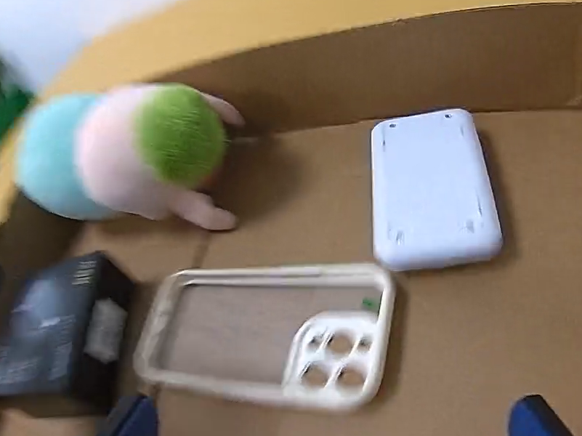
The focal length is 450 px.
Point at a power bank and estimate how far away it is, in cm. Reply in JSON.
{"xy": [434, 189], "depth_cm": 21.6}
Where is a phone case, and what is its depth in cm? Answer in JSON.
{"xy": [333, 349], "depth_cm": 21.3}
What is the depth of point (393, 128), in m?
0.247
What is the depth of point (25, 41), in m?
0.821
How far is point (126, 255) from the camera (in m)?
0.305
